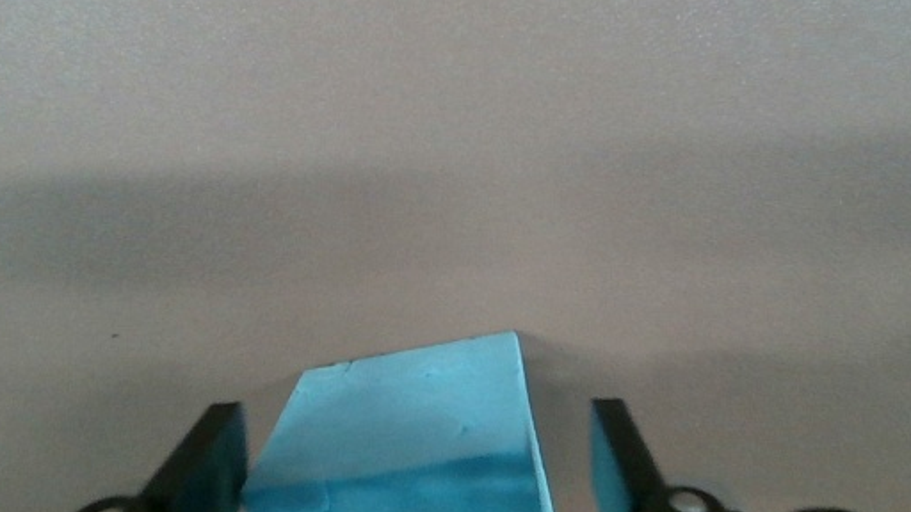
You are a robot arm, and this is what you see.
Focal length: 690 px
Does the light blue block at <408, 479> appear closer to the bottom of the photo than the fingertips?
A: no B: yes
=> B
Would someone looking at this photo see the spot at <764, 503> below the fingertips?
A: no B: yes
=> B
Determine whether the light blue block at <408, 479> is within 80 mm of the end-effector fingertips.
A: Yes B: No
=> A
